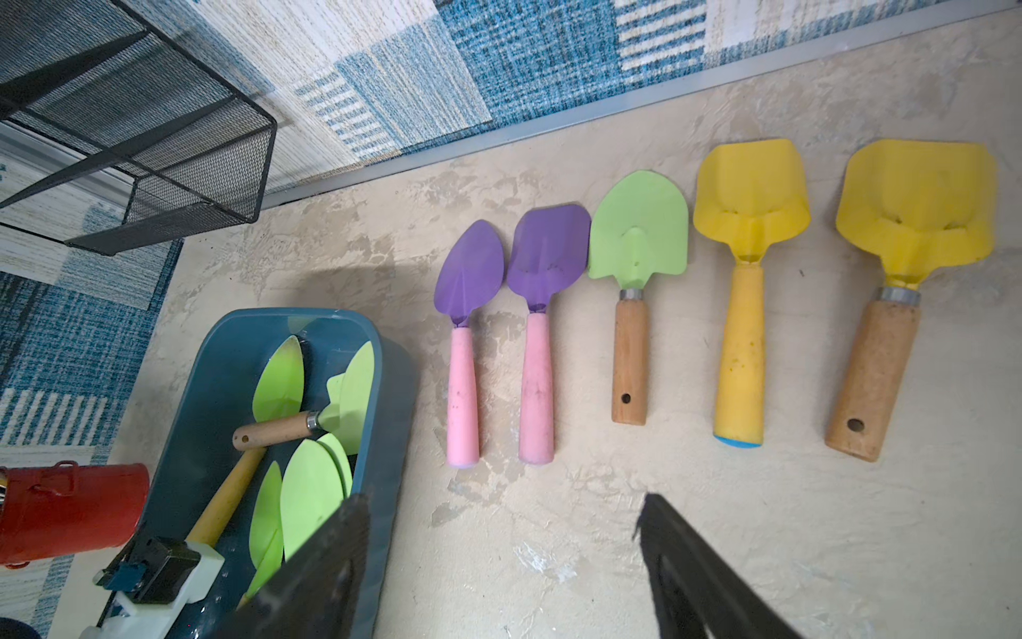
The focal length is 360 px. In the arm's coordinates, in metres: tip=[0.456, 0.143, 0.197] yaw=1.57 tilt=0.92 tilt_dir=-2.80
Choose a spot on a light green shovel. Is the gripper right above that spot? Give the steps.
Light green shovel: pixel (640, 220)
Where the gripper would land: (611, 492)
Gap right in the picture ≈ 0.043 m
Gap up in the picture ≈ 0.181 m
Picture right, in the arm's axes = (cos(yaw), sin(yaw)) = (cos(1.57), sin(1.57)) = (0.001, 1.000)
Picture up, in the arm's axes = (-sin(yaw), cos(yaw)) = (-1.000, 0.001)
Move = gap right × picture right + gap up × picture up = 0.043 × (0.001, 1.000) + 0.181 × (-1.000, 0.001) = (-0.181, 0.043) m
Goal = tip + move = (0.456, 0.143) + (-0.181, 0.043) = (0.275, 0.186) m
Distance to move = √((-0.181)² + 0.043²) = 0.186 m
Lined up (within 0.02 m)? 0.186 ≥ 0.02, so no
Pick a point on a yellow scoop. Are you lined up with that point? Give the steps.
Yellow scoop: pixel (917, 207)
Where the gripper would land: (611, 492)
Gap right in the picture ≈ 0.188 m
Gap up in the picture ≈ 0.143 m
Picture right, in the arm's axes = (cos(yaw), sin(yaw)) = (cos(1.57), sin(1.57)) = (0.001, 1.000)
Picture up, in the arm's axes = (-sin(yaw), cos(yaw)) = (-1.000, 0.001)
Move = gap right × picture right + gap up × picture up = 0.188 × (0.001, 1.000) + 0.143 × (-1.000, 0.001) = (-0.143, 0.188) m
Goal = tip + move = (0.456, 0.143) + (-0.143, 0.188) = (0.313, 0.331) m
Distance to move = √((-0.143)² + 0.188²) = 0.236 m
Lined up (within 0.02 m)? 0.236 ≥ 0.02, so no
